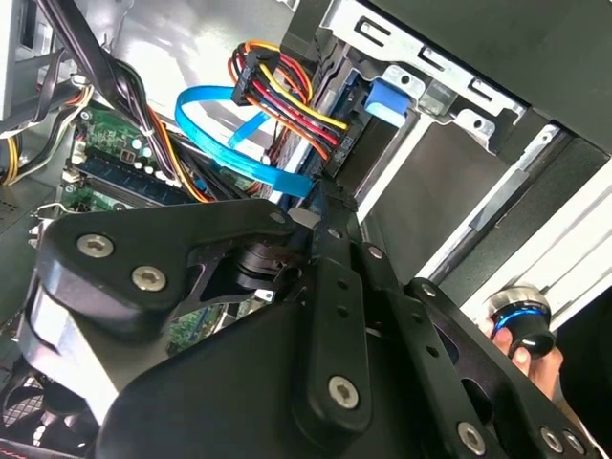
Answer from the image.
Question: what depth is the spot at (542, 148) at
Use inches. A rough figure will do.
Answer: Roughly 6in from the viewpoint.

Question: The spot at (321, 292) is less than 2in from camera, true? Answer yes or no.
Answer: no

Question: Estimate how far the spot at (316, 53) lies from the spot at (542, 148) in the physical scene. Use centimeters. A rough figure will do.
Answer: Estimated: 17cm.

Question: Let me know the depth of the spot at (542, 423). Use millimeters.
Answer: I'd estimate 81mm.

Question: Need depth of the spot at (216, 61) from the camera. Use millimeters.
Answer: Estimated at 289mm.

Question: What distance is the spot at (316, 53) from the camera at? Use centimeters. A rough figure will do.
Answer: It's 26cm away.

